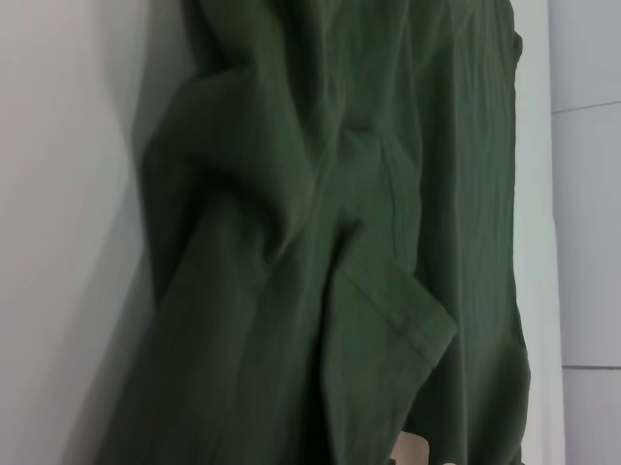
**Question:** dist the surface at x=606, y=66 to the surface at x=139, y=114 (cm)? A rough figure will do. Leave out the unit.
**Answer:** 94

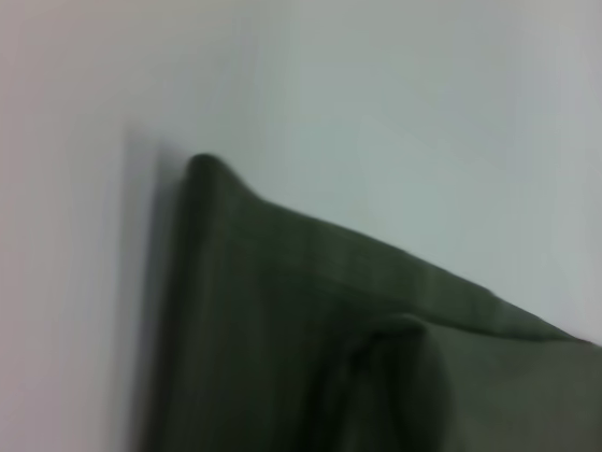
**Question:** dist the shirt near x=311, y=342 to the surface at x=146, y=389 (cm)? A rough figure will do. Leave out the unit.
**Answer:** 7

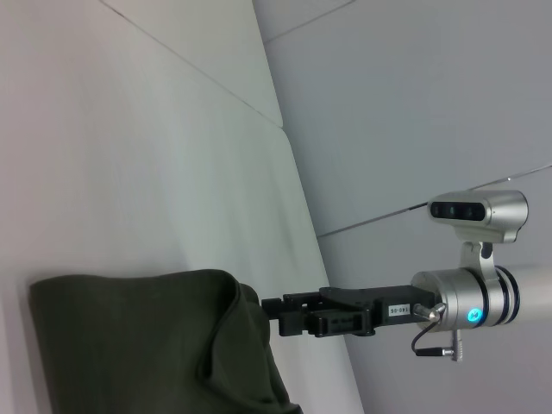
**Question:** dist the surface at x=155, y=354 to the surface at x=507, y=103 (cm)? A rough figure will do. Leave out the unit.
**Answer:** 72

